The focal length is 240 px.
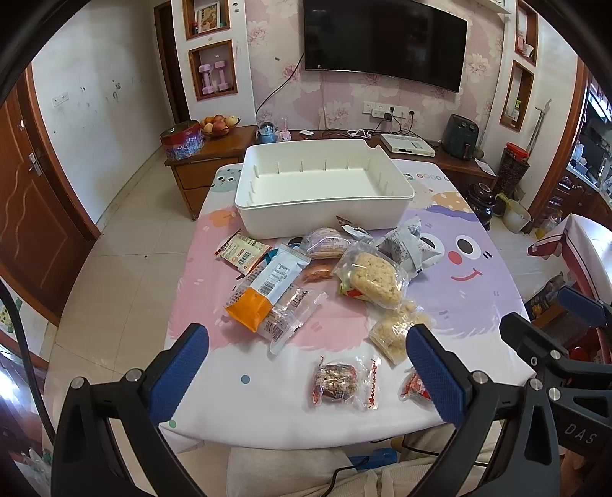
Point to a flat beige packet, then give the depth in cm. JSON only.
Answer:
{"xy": [241, 252], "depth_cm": 39.3}

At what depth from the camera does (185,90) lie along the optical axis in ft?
3.548

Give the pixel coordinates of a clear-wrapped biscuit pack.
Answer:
(293, 315)

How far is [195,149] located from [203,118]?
15.31 inches

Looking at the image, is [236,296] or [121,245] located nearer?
[236,296]

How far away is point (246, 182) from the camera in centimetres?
45.7

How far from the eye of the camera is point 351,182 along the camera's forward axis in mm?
535

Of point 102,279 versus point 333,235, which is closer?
point 333,235

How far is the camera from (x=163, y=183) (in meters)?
1.832

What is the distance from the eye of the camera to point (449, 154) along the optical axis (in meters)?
1.321

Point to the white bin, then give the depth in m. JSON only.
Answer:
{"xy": [325, 191], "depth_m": 0.513}

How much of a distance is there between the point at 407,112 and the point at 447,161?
453mm

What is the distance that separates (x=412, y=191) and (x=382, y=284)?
0.618ft

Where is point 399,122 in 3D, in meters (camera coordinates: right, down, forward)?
(0.684, -0.974, 1.376)

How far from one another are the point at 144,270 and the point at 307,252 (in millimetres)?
1320

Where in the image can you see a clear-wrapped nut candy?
(337,382)

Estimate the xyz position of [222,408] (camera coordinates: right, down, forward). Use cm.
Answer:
(-10.6, 19.5, 25.0)

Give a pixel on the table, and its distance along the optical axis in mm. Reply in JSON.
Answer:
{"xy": [268, 421], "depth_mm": 241}

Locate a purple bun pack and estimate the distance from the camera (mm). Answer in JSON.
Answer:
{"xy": [325, 247], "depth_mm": 357}

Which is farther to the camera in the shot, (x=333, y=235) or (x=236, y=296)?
(x=333, y=235)

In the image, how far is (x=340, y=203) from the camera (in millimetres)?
368

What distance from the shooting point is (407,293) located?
0.348 meters

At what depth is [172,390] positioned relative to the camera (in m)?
0.070
